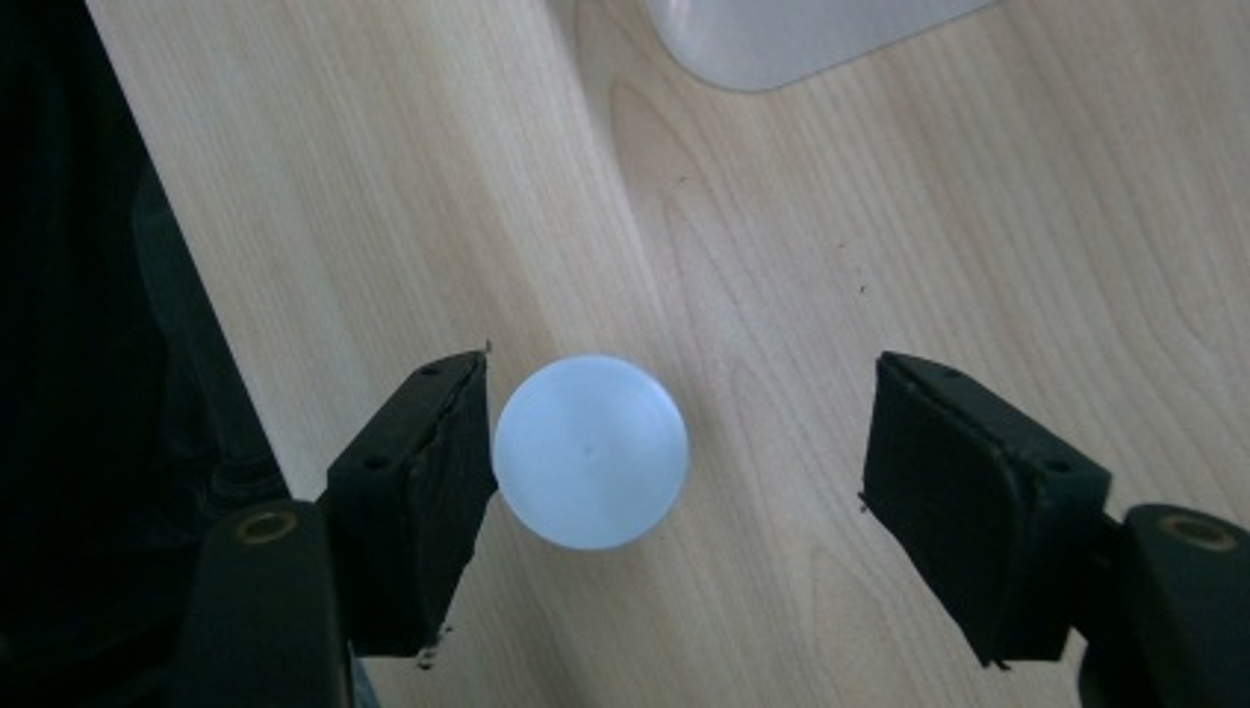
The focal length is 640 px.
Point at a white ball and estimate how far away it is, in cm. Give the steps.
Position in the image: (591, 443)
Edge pixels: (591, 358), (591, 547)
Size in pixels = 547 - 358 = 189 px
Actual size ≈ 3.8 cm
Distance = focal length * actual size / size in pixels = 640 * 3.8 / 189 = 12.9 cm
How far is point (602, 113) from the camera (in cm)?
18.6
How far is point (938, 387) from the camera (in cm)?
8.5
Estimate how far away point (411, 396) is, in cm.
8.6
